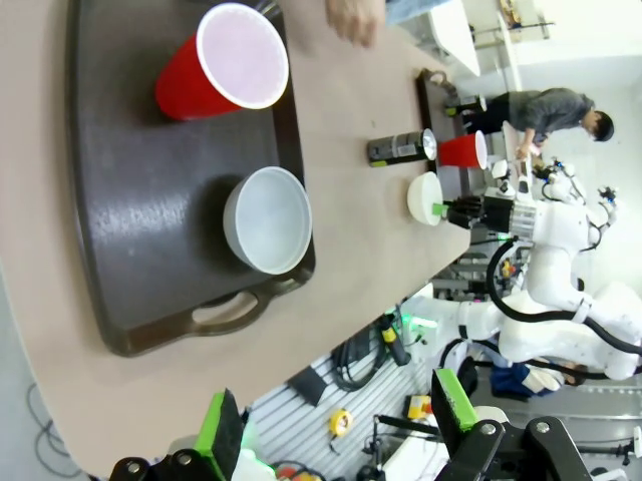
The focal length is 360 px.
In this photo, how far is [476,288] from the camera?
121.62 inches

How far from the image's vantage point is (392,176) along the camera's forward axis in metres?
0.738

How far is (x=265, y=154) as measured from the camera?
17.75 inches

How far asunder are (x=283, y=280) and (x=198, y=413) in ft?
0.652

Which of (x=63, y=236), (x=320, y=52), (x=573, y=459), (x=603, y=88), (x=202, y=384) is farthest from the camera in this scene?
(x=603, y=88)

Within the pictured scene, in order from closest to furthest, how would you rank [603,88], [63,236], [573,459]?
[573,459], [63,236], [603,88]

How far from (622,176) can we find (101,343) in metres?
5.844

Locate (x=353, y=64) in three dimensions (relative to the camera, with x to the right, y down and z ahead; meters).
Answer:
(0.076, -0.345, 0.622)

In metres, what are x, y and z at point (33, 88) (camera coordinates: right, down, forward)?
(-0.238, -0.136, 0.223)

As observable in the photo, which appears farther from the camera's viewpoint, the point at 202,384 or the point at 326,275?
the point at 326,275

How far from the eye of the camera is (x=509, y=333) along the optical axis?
0.867m

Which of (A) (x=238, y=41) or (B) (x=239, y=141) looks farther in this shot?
(B) (x=239, y=141)

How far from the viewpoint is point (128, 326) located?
0.315 m

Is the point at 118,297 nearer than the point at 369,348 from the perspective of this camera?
Yes

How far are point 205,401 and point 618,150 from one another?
5.787 meters

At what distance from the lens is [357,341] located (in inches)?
34.92

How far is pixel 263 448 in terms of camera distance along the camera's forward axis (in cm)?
70.6

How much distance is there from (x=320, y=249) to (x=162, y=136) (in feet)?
0.978

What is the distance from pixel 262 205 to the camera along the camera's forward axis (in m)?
0.419

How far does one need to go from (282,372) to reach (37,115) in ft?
1.428

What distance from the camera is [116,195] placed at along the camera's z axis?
0.301 meters

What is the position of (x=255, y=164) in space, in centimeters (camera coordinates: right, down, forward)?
(-7.2, -10.3, 43.7)

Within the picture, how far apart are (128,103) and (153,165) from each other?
68 mm
